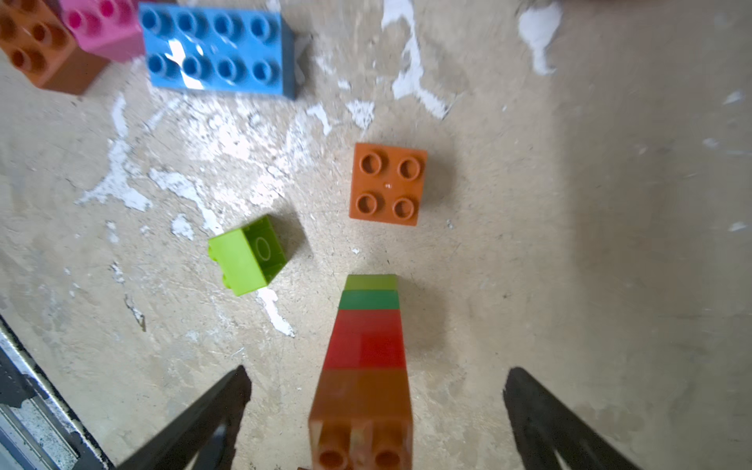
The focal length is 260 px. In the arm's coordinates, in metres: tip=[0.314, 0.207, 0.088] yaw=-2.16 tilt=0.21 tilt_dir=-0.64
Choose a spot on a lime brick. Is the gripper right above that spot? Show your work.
Lime brick: at (358, 281)
Spot straight below the gripper: (376, 384)
Gap right in the image: about -0.009 m
Gap up in the image: about 0.007 m
Image right, in the arm's axes = (cos(yaw), sin(yaw)) = (cos(-2.16), sin(-2.16)) = (-0.556, -0.831)
Image up, in the arm's axes = (-sin(yaw), cos(yaw)) = (0.831, -0.556)
Move = gap right * image right + gap up * image up = -0.009 * (-0.556, -0.831) + 0.007 * (0.831, -0.556) = (0.011, 0.004) m
New position = tip + move = (0.314, 0.207) + (0.011, 0.004) = (0.325, 0.211) m
Distance to move = sqrt(0.011^2 + 0.004^2) = 0.012 m
Lined up (within 0.02 m)? 0.012 < 0.02, so yes
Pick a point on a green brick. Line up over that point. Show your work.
Green brick: at (246, 250)
Spot straight below the gripper: (376, 384)
Gap right in the image: about -0.064 m
Gap up in the image: about 0.032 m
Image right, in the arm's axes = (cos(yaw), sin(yaw)) = (cos(-2.16), sin(-2.16)) = (-0.556, -0.831)
Image up, in the arm's axes = (-sin(yaw), cos(yaw)) = (0.831, -0.556)
Move = gap right * image right + gap up * image up = -0.064 * (-0.556, -0.831) + 0.032 * (0.831, -0.556) = (0.062, 0.035) m
New position = tip + move = (0.314, 0.207) + (0.062, 0.035) = (0.376, 0.242) m
Distance to move = sqrt(0.062^2 + 0.035^2) = 0.071 m
Lined up before the move (within 0.02 m)? 0.071 >= 0.02, so no
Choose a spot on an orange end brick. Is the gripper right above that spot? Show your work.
Orange end brick: at (387, 169)
Spot straight below the gripper: (376, 384)
Gap right in the image: about 0.005 m
Gap up in the image: about 0.070 m
Image right, in the arm's axes = (cos(yaw), sin(yaw)) = (cos(-2.16), sin(-2.16)) = (-0.556, -0.831)
Image up, in the arm's axes = (-sin(yaw), cos(yaw)) = (0.831, -0.556)
Move = gap right * image right + gap up * image up = 0.005 * (-0.556, -0.831) + 0.070 * (0.831, -0.556) = (0.055, -0.043) m
New position = tip + move = (0.314, 0.207) + (0.055, -0.043) = (0.369, 0.164) m
Distance to move = sqrt(0.055^2 + (-0.043)^2) = 0.070 m
Lined up (within 0.02 m)? 0.070 >= 0.02, so no
